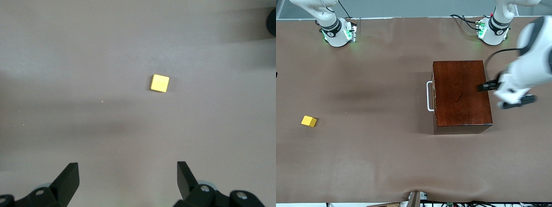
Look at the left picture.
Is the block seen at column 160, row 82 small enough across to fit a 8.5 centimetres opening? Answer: yes
